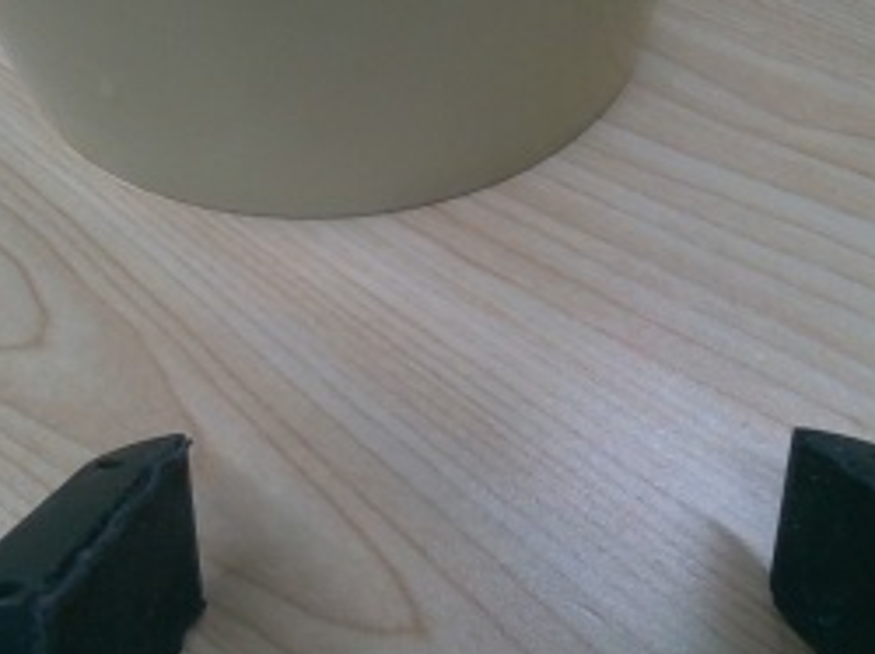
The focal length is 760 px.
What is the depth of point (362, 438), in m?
0.113
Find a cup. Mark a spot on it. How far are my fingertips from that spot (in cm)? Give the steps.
Where the fingertips would meet: pixel (482, 463), depth: about 11.2 cm
Cup: pixel (306, 110), depth: about 11.3 cm
Forward = object depth - fingertip depth = 11.3 - 11.2 = 0.1 cm
Right of the fingertips: about -2.6 cm
Down from the fingertips: about -5.3 cm
Total distance = sqrt(forward^2 + right^2 + down^2) = sqrt(0.1^2 + (-2.6)^2 + (-5.3)^2) = 5.9 cm
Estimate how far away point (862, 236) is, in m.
0.132
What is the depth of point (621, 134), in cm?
14.4
